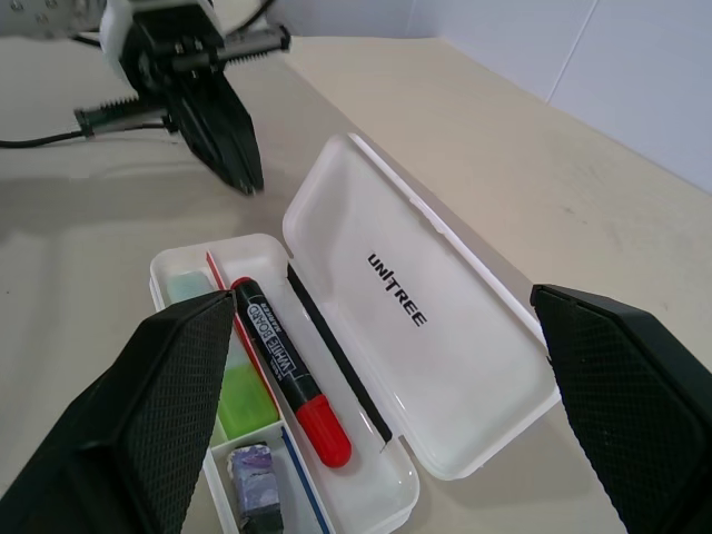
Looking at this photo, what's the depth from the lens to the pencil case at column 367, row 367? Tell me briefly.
About 23.5 centimeters.

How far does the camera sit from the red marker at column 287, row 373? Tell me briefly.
It's 22.4 centimeters away.

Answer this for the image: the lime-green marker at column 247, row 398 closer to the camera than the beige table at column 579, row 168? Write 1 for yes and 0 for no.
1

